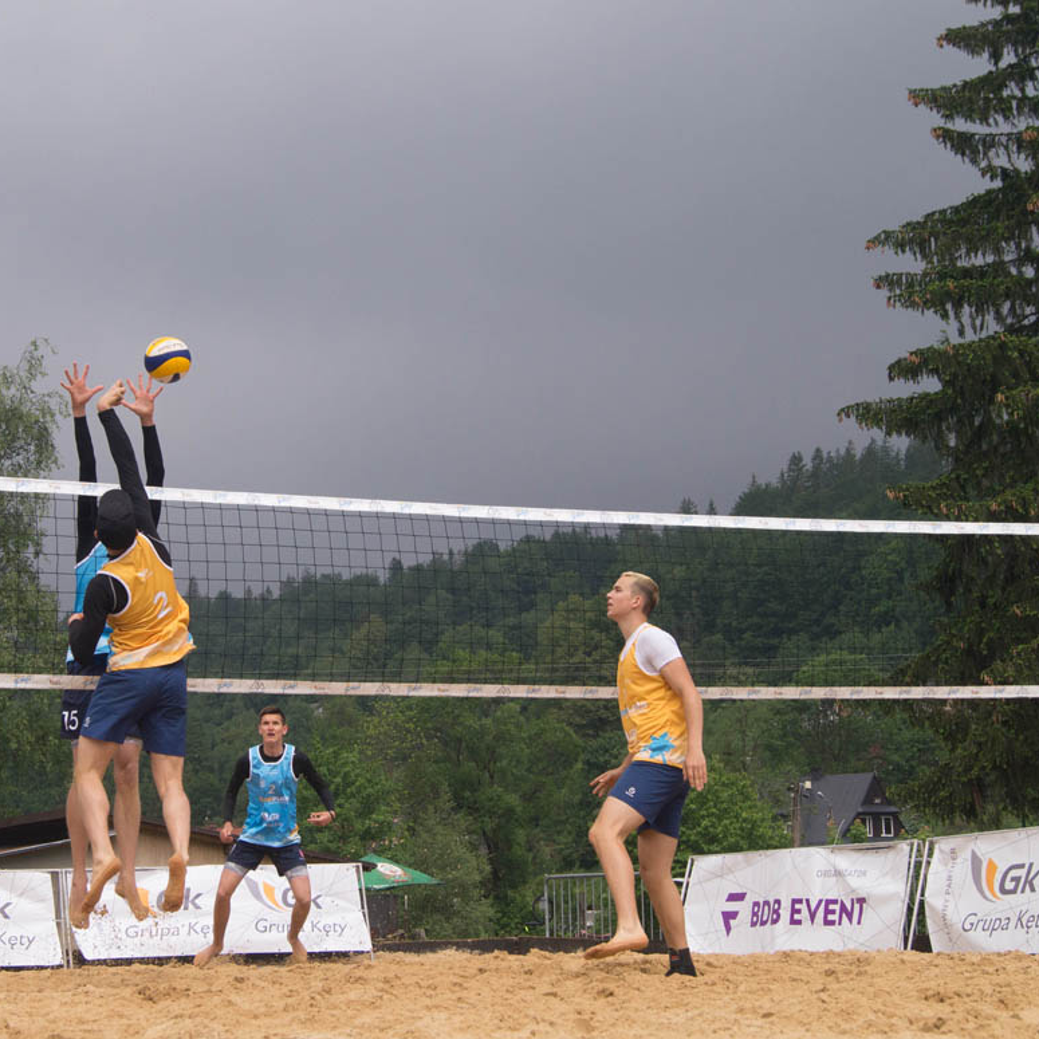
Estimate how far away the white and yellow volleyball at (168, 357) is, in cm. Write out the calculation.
Endpoints: (143, 360), (192, 360)
True size: about 23.5 cm
Size in the image = 192 - 143 = 49 px
Focal length: about 1270 px
Distance = focal length * true size / size in the image = 1270 * 23.5 / 49 = 609.1 cm
